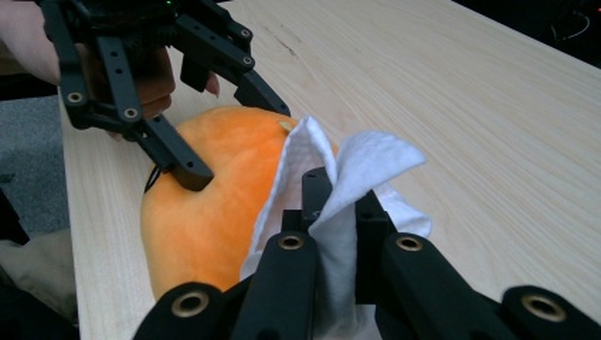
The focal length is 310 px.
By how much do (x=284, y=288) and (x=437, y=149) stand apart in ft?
0.877

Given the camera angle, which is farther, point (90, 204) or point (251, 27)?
point (251, 27)

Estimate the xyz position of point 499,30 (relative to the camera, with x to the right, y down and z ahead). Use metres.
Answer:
(0.300, -0.210, 0.461)

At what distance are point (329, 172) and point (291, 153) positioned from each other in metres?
0.022

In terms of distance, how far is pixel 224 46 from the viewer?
18.2 cm

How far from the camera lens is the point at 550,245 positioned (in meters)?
0.223

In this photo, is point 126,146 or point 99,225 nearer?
point 99,225

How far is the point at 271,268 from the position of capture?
60mm

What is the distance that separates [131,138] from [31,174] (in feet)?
4.244

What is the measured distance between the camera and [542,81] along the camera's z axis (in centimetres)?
37.0

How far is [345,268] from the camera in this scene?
0.073 m

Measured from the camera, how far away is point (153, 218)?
128 mm

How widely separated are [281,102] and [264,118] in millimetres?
40

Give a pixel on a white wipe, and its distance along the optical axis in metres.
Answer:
(340, 191), 0.078 metres

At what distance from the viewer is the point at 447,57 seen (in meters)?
0.400

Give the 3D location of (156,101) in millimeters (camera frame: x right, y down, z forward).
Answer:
(-102, -49, 218)

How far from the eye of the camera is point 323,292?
0.073m

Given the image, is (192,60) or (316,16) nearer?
(192,60)
